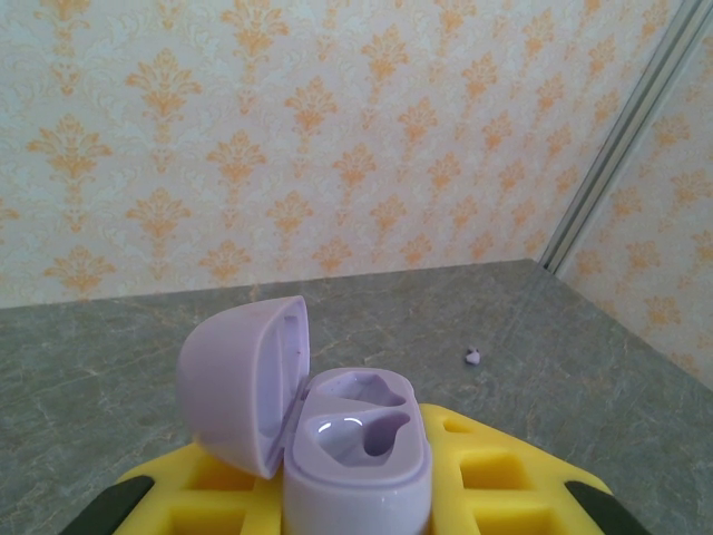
| estimated depth of the point at column 428, row 324 (centimeters) | 56.3 |
| camera depth of the point at column 641, row 360 (centimeters) | 62.1 |
| sensor-to-point at column 61, row 370 distance (centimeters) | 37.2 |
| greater camera distance (the point at column 269, row 44, the point at column 353, row 405) | point at column 269, row 44 |
| camera range to the point at column 622, row 117 (centimeters) | 70.9 |
